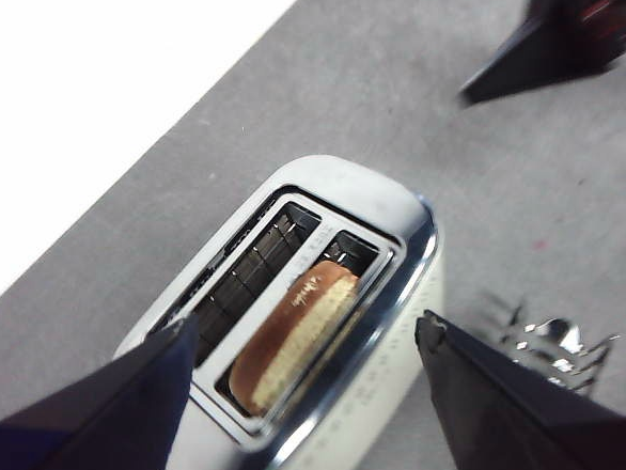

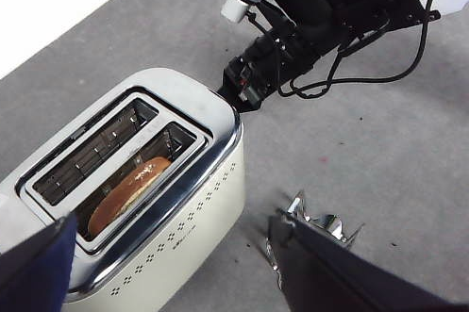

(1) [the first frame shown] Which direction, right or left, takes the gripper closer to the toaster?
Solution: Right
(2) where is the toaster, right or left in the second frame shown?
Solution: Left
